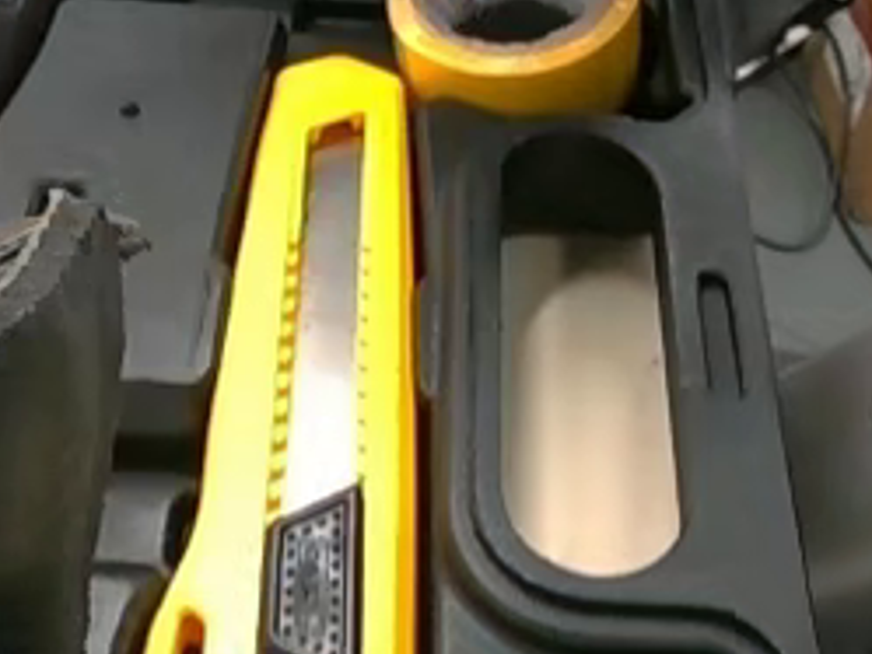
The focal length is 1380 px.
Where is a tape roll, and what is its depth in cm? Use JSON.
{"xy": [548, 36], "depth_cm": 24.2}
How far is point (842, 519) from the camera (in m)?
0.394
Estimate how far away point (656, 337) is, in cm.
23.0
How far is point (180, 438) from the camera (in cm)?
20.3
